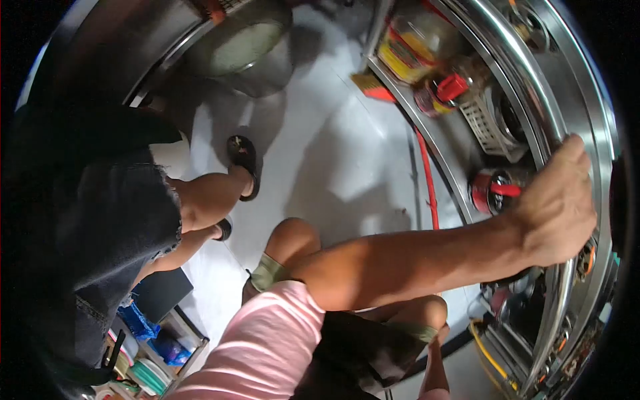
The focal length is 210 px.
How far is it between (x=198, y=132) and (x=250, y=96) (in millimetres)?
279

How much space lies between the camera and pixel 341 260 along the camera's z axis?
0.191 m

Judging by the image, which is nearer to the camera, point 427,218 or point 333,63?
point 333,63

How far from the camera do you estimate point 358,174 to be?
28.97 inches

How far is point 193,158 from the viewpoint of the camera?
29.82 inches

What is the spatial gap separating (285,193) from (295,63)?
0.527m

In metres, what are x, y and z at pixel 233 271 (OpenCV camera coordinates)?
(-0.355, 0.280, 0.819)

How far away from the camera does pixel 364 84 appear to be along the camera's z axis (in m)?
0.624

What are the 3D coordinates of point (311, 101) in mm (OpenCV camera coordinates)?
(-12, -398, 693)

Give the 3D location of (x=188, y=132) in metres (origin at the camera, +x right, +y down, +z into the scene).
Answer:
(-0.548, -0.325, 0.723)

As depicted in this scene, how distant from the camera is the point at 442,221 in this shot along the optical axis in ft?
2.296

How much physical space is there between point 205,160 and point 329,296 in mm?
805

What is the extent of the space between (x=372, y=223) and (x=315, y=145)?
0.360m

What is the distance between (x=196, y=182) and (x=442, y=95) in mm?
618

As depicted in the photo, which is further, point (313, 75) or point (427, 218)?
point (427, 218)

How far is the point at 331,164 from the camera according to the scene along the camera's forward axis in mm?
735

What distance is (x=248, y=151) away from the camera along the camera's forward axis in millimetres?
703

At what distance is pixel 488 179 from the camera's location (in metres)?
0.408

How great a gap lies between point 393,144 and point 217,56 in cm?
72.9

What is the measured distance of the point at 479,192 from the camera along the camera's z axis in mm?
462

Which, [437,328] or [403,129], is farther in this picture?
[403,129]
